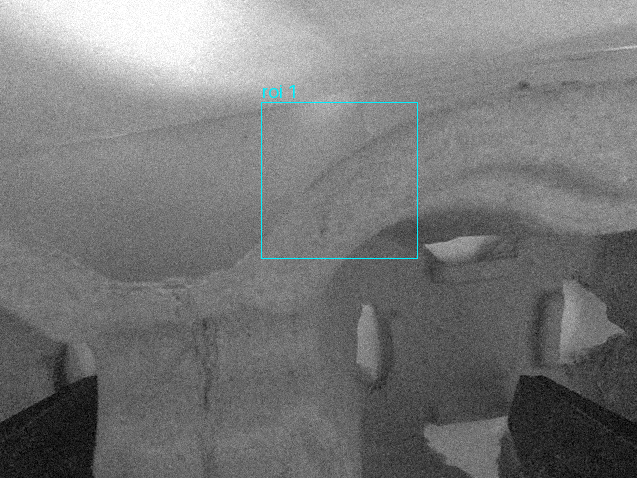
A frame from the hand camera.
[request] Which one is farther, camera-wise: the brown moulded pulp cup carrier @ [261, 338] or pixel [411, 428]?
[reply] Pixel [411, 428]
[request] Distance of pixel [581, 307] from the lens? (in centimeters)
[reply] Around 10.7 centimetres
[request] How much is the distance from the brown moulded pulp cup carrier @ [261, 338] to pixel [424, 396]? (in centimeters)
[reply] Around 6.0 centimetres
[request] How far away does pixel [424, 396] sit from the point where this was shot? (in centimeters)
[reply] Around 10.6 centimetres
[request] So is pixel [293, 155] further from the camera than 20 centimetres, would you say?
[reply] No
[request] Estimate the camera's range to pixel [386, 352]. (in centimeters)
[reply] Around 10.1 centimetres
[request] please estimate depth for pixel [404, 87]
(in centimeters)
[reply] Around 9.0 centimetres
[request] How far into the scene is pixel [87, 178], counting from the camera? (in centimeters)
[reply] Around 8.4 centimetres
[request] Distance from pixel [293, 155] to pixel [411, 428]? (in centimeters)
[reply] Around 7.3 centimetres
